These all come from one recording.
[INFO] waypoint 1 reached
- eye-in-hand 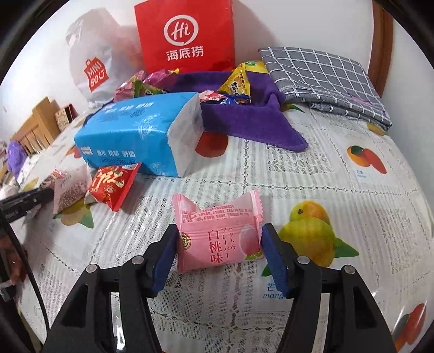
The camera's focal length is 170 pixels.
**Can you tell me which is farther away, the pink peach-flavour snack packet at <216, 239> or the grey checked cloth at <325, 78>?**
Probably the grey checked cloth.

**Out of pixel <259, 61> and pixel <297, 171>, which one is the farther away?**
The farther one is pixel <259, 61>.

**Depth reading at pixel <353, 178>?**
The depth is 14.9 cm.

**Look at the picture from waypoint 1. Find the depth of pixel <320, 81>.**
It's about 27.6 cm away.

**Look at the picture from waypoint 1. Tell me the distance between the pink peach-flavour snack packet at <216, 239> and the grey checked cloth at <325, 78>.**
Around 42.3 cm.

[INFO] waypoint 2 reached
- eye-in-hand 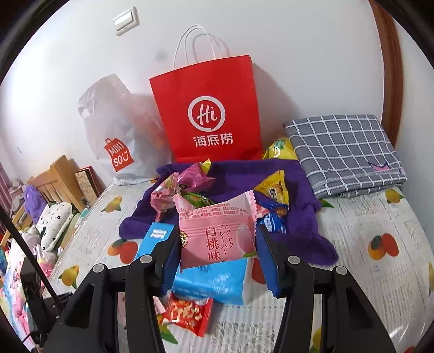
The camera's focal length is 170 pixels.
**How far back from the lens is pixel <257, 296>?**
The camera is 18.3 cm from pixel <257, 296>.

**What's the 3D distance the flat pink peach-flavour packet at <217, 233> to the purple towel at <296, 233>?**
About 15.6 cm.

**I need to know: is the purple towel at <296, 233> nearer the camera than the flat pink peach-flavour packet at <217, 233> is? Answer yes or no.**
no

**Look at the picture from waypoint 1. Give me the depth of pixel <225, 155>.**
18.1 cm from the camera.

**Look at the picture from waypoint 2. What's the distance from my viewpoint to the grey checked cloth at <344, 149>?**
32.6 cm from the camera.

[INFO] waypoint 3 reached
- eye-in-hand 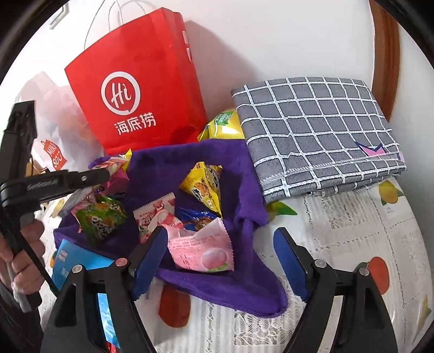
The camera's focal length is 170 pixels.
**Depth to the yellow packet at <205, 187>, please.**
It's 18.9 cm away.

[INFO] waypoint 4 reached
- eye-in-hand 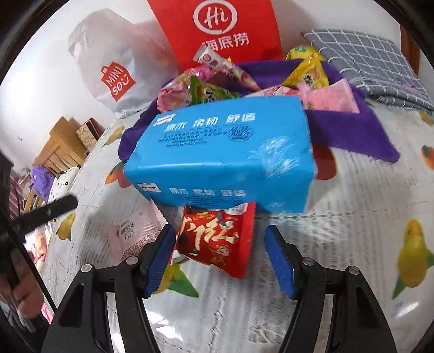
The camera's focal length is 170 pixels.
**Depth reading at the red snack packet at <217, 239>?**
Roughly 10.8 cm from the viewpoint.

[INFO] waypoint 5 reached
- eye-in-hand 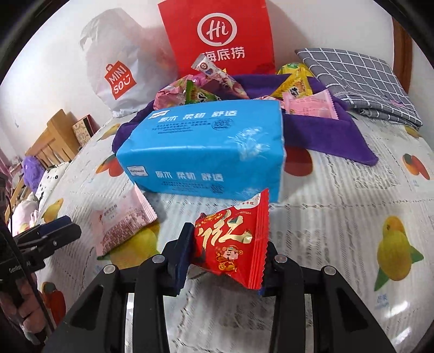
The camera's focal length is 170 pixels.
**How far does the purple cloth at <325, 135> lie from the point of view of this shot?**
It's 15.6 cm away.

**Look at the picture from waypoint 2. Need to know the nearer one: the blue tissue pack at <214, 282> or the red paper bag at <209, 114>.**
Should be the blue tissue pack.

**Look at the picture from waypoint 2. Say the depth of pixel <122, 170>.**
Close to 42.5 cm.

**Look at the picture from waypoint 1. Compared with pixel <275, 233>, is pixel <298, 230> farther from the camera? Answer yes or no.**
yes

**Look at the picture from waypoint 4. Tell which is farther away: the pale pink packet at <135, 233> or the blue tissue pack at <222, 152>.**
The more distant is the pale pink packet.

